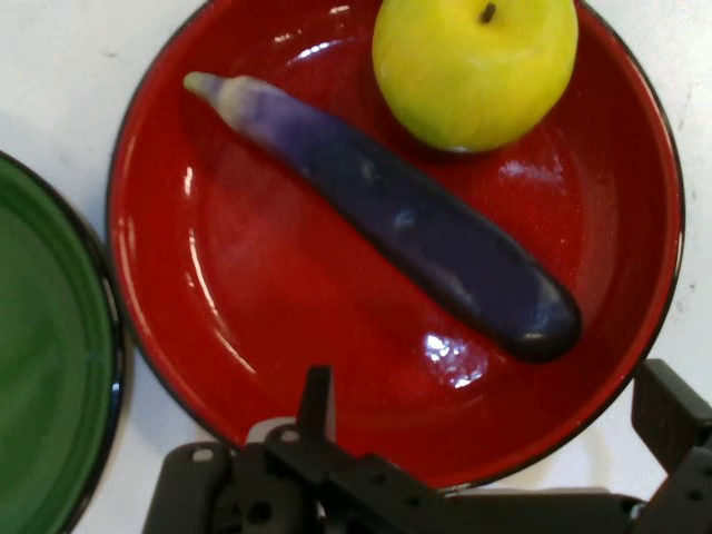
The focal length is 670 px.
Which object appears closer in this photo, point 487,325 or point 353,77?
point 487,325

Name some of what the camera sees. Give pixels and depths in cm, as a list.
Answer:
- purple eggplant (412, 223): 28.4 cm
- red plate (279, 324): 31.3 cm

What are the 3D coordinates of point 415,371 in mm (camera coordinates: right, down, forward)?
(27, 48, 308)

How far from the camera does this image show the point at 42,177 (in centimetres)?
32.9

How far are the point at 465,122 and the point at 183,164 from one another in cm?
13.3

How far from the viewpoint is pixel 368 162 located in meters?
0.289

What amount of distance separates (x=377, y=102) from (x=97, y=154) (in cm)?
13.9

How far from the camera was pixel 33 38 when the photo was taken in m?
0.341

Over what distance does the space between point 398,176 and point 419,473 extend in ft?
0.407

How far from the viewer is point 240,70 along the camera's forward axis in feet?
1.058

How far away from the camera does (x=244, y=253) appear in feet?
1.044

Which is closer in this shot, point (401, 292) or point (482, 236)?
point (482, 236)

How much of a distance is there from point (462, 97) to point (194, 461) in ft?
0.632

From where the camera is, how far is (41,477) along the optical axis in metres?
0.300

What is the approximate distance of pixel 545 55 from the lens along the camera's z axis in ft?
0.852

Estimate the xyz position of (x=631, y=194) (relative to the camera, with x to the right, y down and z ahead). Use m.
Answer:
(0.123, -0.032, 0.303)

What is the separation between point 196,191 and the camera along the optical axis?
321 millimetres
